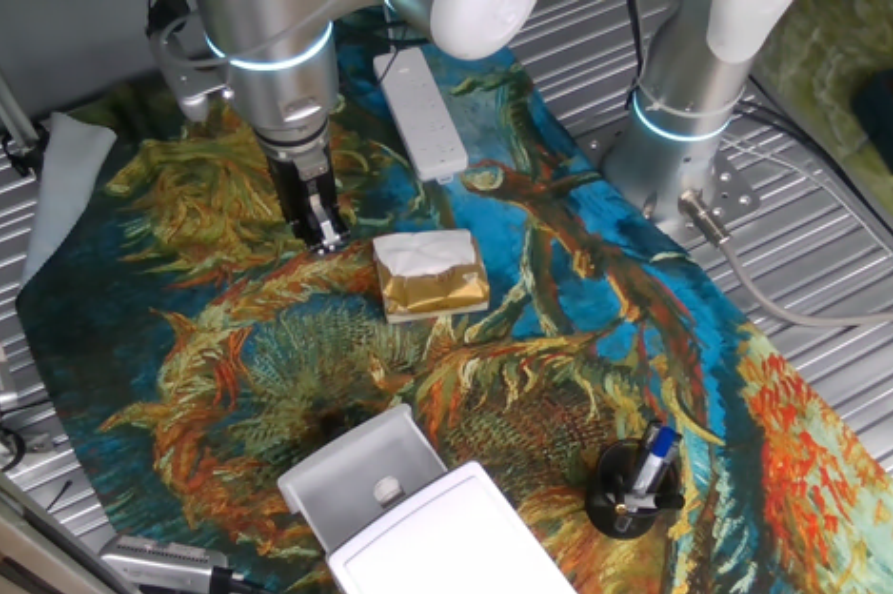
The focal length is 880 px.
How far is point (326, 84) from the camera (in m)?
0.73
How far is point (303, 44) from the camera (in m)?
0.67
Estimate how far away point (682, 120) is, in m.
1.05
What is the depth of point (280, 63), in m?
0.68
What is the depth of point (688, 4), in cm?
93.0
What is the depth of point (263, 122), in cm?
73.4
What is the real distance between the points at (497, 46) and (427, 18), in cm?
6.2
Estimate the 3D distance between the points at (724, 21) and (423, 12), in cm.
41.5
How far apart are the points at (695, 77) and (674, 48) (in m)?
0.04
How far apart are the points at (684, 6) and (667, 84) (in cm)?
10.1
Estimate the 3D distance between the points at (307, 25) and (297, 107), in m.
0.08
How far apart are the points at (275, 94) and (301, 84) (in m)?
0.02
